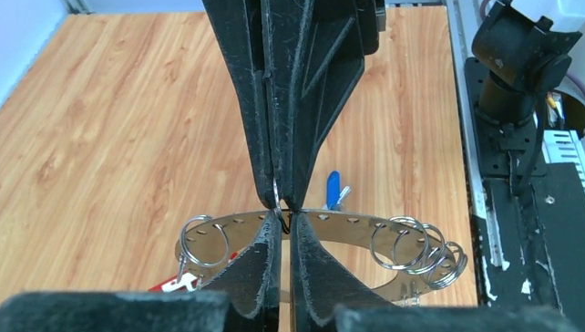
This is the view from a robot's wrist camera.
Operator: How far away from the viewer does the spot at pixel (468, 23) sit (meters)? Format: JSON
Robot: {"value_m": 0.615}
Operator: How far away from the viewer does the spot at pixel (322, 256) sit (meters)? Format: JSON
Robot: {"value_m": 0.102}
Operator: How far away from the viewer does the spot at pixel (370, 177) sit (meters)? Format: JSON
Robot: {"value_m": 0.475}
Operator: How far away from the viewer does the spot at pixel (286, 210) sit (meters)? Format: JSON
Robot: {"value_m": 0.143}
Operator: How far away from the viewer does the spot at pixel (271, 27) sit (meters)? Format: JSON
Robot: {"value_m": 0.126}
Operator: How far away from the viewer does the spot at pixel (512, 295) sit (meters)? Format: JSON
Robot: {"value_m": 0.379}
Operator: Please report the distance between the lens and the spot at pixel (286, 201). Report lengths in meters. Format: JSON
Robot: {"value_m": 0.136}
Operator: What's the as-the-crow-flies distance from the spot at pixel (286, 201) to the spot at pixel (322, 256) (meters)? Format: JSON
Robot: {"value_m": 0.037}
